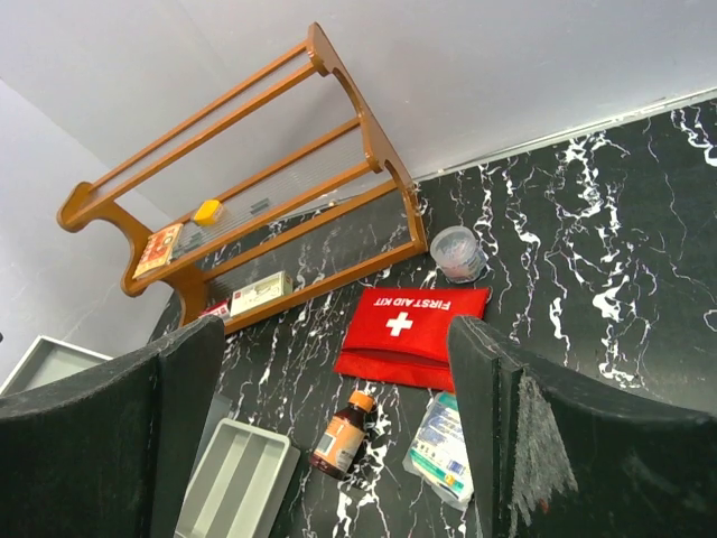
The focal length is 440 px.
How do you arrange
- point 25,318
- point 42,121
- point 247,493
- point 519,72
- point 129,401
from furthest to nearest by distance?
point 42,121
point 25,318
point 519,72
point 247,493
point 129,401

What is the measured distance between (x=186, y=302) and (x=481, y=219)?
1.861ft

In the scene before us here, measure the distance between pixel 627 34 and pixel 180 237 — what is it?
720 mm

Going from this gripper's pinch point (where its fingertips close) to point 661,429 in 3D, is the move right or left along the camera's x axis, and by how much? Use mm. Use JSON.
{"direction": "right", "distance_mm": 41}

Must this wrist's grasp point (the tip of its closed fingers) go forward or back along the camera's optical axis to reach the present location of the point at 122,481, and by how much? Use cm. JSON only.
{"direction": "back", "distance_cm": 6.7}

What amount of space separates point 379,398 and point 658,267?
13.69 inches

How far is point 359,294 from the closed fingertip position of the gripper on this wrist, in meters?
0.53

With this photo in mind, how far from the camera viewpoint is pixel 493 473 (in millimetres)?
104

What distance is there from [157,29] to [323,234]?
16.52 inches

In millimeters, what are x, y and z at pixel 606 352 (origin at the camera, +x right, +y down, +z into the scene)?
(251, 80, 444)

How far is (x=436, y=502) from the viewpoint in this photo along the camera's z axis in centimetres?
44.6

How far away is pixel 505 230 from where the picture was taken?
60.3 cm

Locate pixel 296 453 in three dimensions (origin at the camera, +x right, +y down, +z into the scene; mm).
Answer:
(-80, 228, 555)

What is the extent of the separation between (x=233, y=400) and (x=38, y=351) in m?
0.33

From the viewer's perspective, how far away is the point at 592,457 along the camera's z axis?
0.199 feet

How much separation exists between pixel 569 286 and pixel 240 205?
501 millimetres

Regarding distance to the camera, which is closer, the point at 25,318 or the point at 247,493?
the point at 247,493

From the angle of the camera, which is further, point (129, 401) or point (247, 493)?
point (247, 493)

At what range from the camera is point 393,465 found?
492mm

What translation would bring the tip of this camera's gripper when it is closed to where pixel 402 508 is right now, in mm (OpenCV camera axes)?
(54, 230, 310)

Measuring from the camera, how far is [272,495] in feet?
1.70

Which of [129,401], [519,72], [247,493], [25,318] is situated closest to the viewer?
[129,401]

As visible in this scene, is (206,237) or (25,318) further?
(25,318)

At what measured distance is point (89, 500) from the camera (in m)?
0.07

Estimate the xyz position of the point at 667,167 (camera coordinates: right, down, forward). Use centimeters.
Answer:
(37.4, -12.8, 52.9)

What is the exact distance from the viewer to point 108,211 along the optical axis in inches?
28.65

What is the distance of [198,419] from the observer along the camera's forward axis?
0.12m
